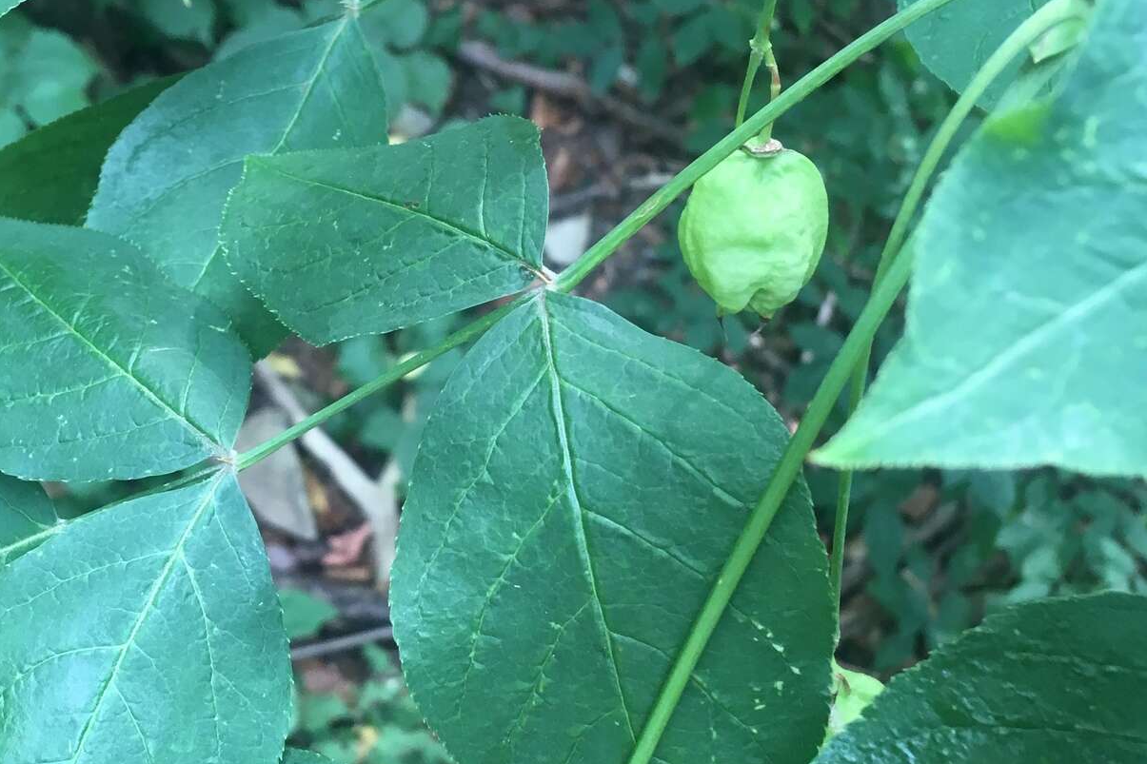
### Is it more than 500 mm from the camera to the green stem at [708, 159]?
Nope.

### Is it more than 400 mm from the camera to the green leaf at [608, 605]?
Nope.

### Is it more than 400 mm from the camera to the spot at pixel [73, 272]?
Nope.

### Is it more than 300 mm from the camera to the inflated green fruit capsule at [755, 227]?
Nope.

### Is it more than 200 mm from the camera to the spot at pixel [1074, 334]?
Nope.

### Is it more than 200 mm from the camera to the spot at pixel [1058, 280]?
Nope.

